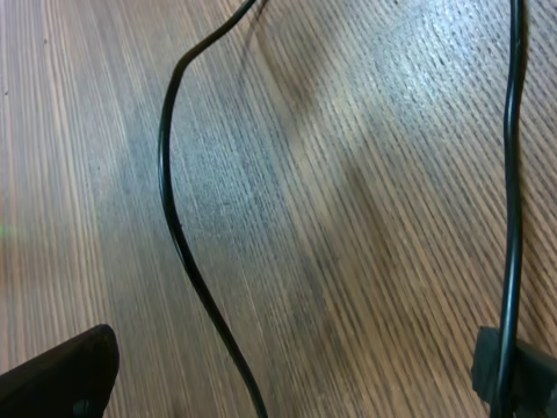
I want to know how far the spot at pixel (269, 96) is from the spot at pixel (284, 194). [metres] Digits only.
0.044
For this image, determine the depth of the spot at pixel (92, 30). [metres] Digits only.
0.248
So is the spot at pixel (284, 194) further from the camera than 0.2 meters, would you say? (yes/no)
No.
